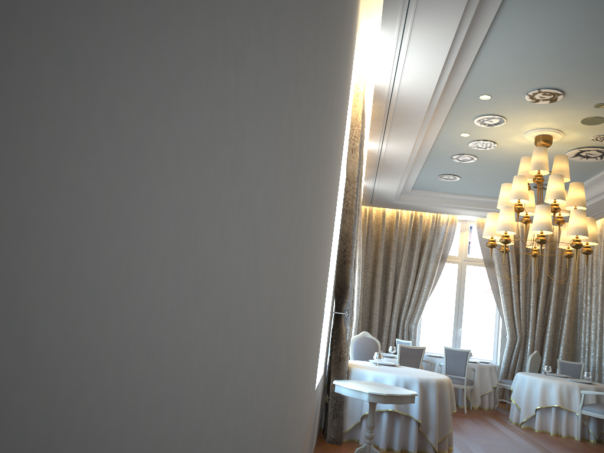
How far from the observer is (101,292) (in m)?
0.46

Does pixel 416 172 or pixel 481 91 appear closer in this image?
pixel 481 91

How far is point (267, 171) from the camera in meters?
1.18

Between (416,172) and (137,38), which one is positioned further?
(416,172)

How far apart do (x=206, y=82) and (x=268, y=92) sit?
419 millimetres

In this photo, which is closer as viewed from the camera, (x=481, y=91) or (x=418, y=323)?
(x=481, y=91)

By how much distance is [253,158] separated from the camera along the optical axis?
1.03 m

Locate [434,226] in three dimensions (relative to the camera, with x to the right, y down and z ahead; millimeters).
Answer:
(3110, -7, 12284)

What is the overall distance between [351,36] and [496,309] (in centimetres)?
980

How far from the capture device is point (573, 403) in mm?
8172

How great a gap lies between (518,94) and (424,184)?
460cm

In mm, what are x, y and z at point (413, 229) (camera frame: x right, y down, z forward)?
(2646, 77, 12449)

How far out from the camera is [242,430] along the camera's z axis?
1225 mm

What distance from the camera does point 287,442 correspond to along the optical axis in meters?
2.39

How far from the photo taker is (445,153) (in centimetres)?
884

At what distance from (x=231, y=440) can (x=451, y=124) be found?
713 cm

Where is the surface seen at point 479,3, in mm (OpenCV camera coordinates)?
(1557, -1956, 4594)

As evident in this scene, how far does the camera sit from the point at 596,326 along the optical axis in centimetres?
1083

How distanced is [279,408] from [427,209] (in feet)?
34.5

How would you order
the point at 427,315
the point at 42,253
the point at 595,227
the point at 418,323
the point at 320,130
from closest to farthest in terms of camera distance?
the point at 42,253 → the point at 320,130 → the point at 595,227 → the point at 418,323 → the point at 427,315

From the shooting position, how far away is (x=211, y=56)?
696 mm

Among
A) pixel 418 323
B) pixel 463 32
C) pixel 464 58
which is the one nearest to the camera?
pixel 463 32

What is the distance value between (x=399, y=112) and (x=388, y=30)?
1922 mm
